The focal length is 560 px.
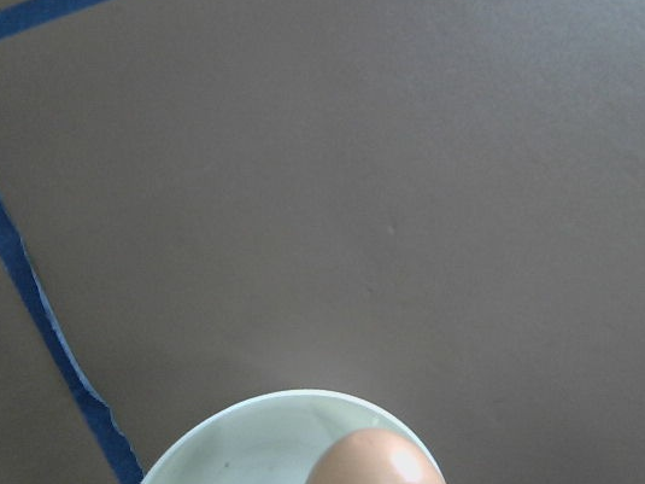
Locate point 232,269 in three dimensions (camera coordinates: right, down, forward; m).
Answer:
(-0.037, 0.012, 0.233)

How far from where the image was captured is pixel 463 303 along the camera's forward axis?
0.255 m

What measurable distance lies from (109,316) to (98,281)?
0.014 meters

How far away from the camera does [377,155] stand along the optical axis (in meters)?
0.248

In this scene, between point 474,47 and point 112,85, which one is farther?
point 474,47

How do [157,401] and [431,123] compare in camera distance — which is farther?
[431,123]

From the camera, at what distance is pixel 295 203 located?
23.9cm

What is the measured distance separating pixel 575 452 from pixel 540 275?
0.287 feet

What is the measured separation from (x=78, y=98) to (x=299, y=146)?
0.088 meters

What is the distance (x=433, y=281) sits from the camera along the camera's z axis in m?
0.252

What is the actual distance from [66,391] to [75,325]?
0.026 meters

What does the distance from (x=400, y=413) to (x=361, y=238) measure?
80 millimetres

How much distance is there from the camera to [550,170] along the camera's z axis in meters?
0.268

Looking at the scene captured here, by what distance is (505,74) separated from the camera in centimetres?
26.4

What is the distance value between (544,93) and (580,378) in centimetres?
13.9

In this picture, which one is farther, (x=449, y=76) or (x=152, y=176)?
(x=449, y=76)

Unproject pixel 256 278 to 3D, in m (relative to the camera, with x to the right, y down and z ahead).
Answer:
(-0.028, 0.015, 0.235)

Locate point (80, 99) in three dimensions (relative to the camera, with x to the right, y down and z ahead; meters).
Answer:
(-0.094, -0.055, 0.222)

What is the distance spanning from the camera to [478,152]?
259mm

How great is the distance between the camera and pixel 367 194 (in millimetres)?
247

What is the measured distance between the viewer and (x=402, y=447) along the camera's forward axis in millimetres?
158
